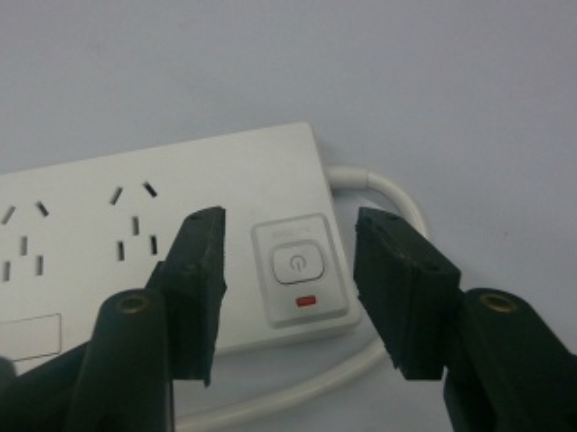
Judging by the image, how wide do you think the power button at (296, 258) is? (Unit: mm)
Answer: 18 mm
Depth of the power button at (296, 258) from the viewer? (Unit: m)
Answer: 0.143 m
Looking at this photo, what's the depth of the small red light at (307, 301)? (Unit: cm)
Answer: 13.7 cm
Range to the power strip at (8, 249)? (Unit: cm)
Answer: 15.2 cm
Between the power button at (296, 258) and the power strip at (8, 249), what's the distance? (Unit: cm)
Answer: 11.2 cm
